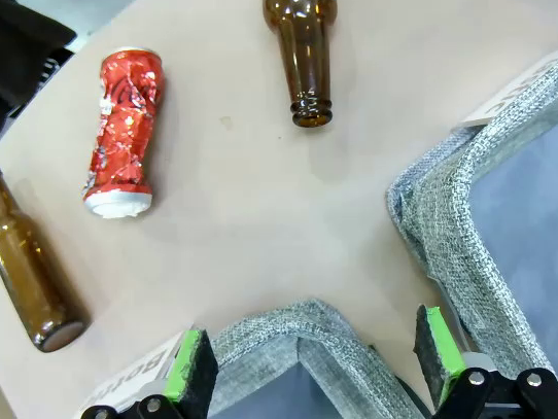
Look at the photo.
* **the spot at pixel <466, 323> observed depth:** 16.6cm
* **the shiny red crushed can depth estimate:** 24.8cm
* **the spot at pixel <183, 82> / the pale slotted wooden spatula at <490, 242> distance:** No pale slotted wooden spatula visible
